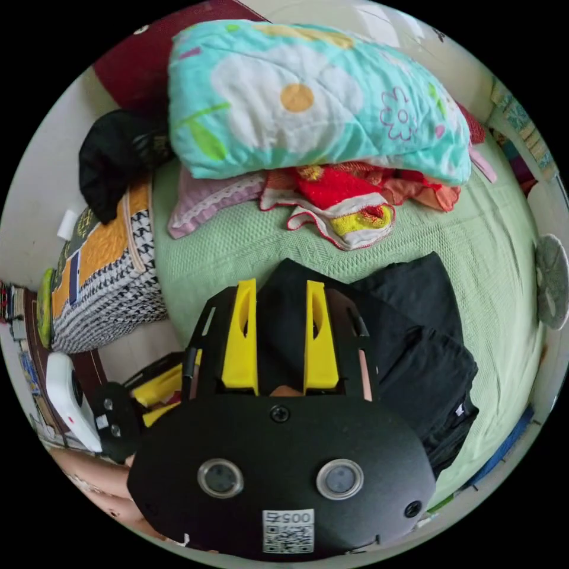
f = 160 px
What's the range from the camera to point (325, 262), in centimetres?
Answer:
23.8 centimetres.
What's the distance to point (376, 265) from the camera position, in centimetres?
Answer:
23.4 centimetres.
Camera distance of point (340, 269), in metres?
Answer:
0.236 metres.
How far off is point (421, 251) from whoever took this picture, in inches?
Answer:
9.2 inches.
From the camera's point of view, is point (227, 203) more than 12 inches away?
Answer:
No.
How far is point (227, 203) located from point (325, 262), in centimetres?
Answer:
18.0 centimetres.
